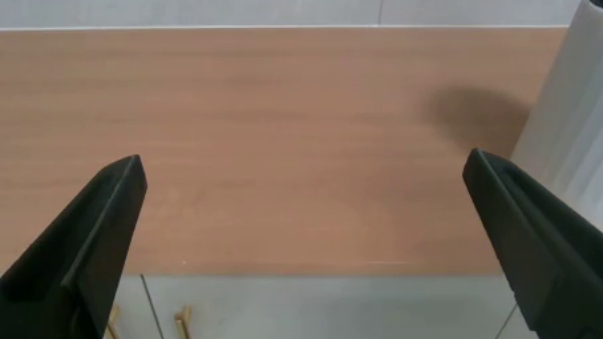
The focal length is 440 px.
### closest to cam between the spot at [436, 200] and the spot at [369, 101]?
the spot at [436, 200]

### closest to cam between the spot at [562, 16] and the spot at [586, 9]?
the spot at [586, 9]

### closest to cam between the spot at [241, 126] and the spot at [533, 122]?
the spot at [533, 122]

